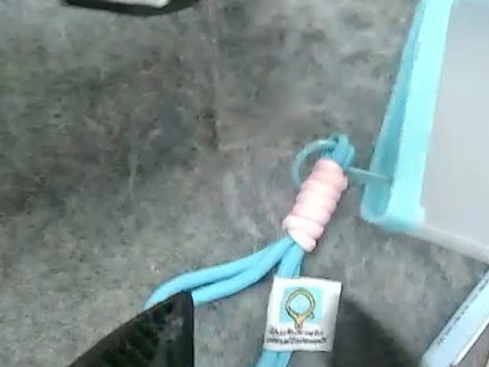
Q: What's the distance between the pink bead near 318,205 and the tag near 302,317? Tell me briefly.
A: Straight line: 0.045 m.
Q: Find the true width of the pink bead near 318,205. Tell me briefly.
A: That'd be about 0.015 m.
Q: What length does the pink bead near 318,205 have? Tell me briefly.
A: It's 0.035 m long.
